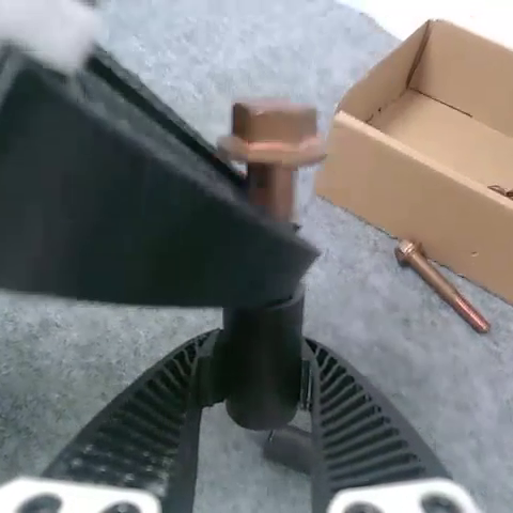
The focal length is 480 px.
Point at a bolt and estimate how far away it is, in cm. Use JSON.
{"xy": [441, 286], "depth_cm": 30.7}
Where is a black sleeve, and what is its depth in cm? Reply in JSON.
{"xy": [261, 358], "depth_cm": 11.5}
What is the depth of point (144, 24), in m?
0.44
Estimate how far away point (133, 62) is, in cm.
39.9
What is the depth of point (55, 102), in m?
0.04
